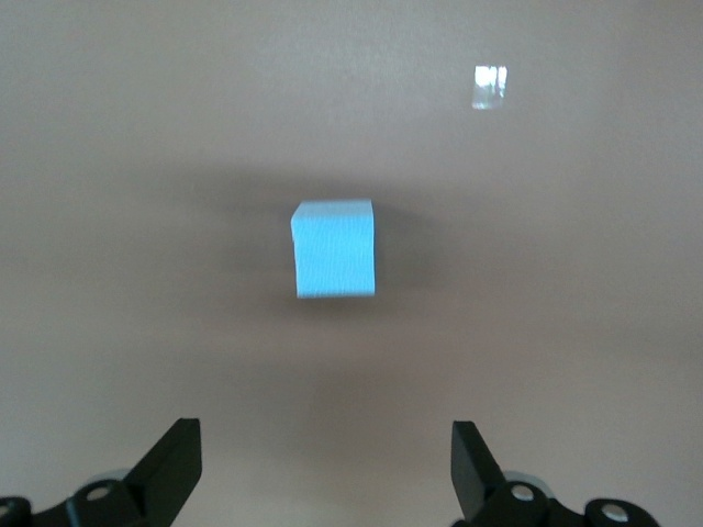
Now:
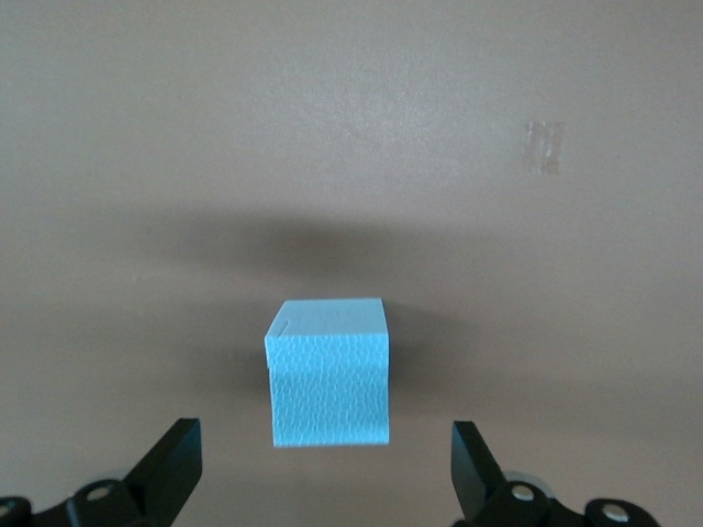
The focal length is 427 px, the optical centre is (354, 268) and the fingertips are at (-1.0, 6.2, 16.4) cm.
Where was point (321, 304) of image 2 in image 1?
[328, 205]
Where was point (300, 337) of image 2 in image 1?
[314, 219]
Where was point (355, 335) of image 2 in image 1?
[351, 217]
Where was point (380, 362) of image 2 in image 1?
[368, 236]
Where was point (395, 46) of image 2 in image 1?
[380, 9]
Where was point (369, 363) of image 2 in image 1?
[361, 237]
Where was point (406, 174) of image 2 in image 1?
[389, 107]
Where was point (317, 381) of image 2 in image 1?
[326, 249]
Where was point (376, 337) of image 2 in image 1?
[365, 218]
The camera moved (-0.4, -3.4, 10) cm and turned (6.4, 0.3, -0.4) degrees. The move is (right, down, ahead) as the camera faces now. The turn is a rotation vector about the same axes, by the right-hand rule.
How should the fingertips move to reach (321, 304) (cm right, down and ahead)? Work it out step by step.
Match in image 1: (328, 205)
Lens distortion: small
With the camera's turn undone = (328, 205) rotated by (-6.4, -0.3, 0.4) degrees = (326, 253)
Shift in y = 253 - 304 = -51 px
Pixels from centre = 253 - 268 = -15 px
Depth = (focal length × move down - pixels from centre × move ahead) / shift = (427 × (-3.4) - (-15) × 10) / (-51) = (-1451.8 - (-150)) / (-51) = -1301.8 / (-51) = 25.5 cm
Right of the camera = (x - centre x) × depth / focal length = (321 - 354) × 25.5 / 427 = -2.0 cm
Down from the camera = (y - centre y) × depth / focal length = (304 - 268) × 25.5 / 427 = 2.1 cm
Offset = (right, down, depth) - fingertips = (-2.0, 2.1, 25.5) - (-1.0, 6.2, 16.4) = (-1.0, -4.1, 9.1) cm
Between the fingers? no
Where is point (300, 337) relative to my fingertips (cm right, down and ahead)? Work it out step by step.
Match in image 1: (314, 219)
Lens distortion: small
With the camera's turn undone = (314, 219) rotated by (-6.4, -0.3, 0.4) degrees = (312, 267)
Shift in y = 267 - 337 = -70 px
Pixels from centre = 267 - 268 = -1 px
Depth = (focal length × move down - pixels from centre × move ahead) / shift = (427 × (-3.4) - (-1) × 10) / (-70) = (-1451.8 - (-10)) / (-70) = -1441.8 / (-70) = 20.6 cm
Right of the camera = (x - centre x) × depth / focal length = (300 - 354) × 20.6 / 427 = -2.6 cm
Down from the camera = (y - centre y) × depth / focal length = (337 - 268) × 20.6 / 427 = 3.3 cm
Offset = (right, down, depth) - fingertips = (-2.6, 3.3, 20.6) - (-1.0, 6.2, 16.4) = (-1.6, -2.9, 4.2) cm
Between the fingers? no
